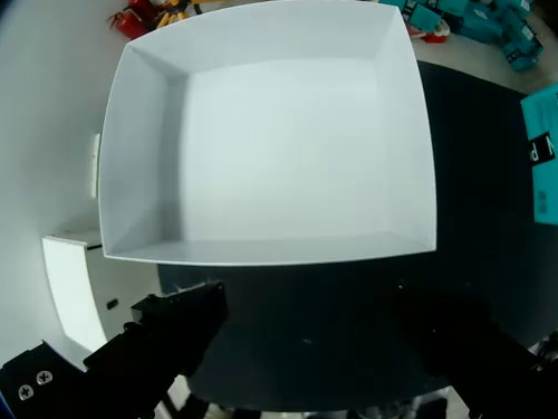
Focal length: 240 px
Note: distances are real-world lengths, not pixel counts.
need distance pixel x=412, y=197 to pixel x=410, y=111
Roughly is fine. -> approx. 4 inches
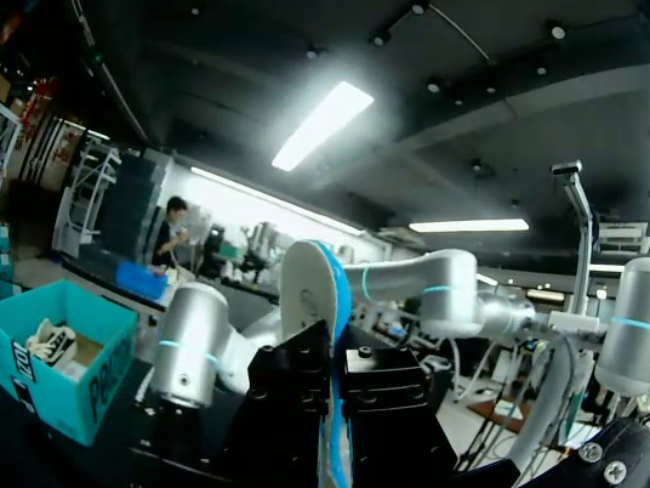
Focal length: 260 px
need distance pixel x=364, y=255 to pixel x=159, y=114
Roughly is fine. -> approx. 182 inches
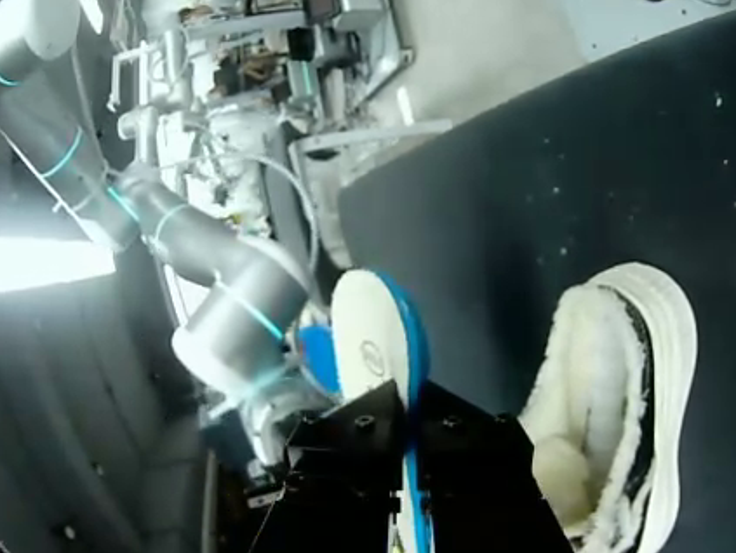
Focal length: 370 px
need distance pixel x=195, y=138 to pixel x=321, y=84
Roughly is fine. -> approx. 57 inches
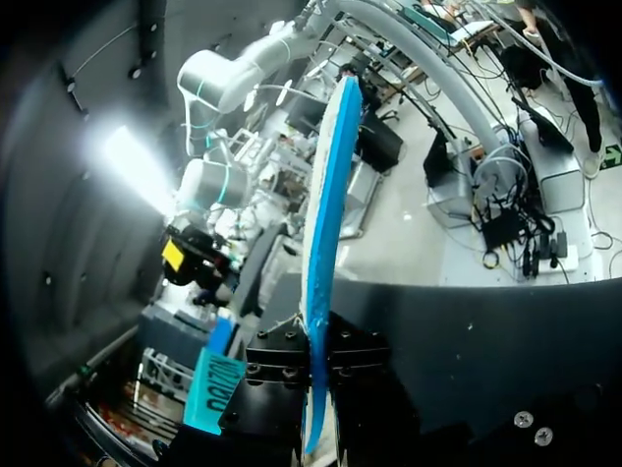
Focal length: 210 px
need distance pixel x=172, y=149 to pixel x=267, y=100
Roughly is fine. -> approx. 112 inches
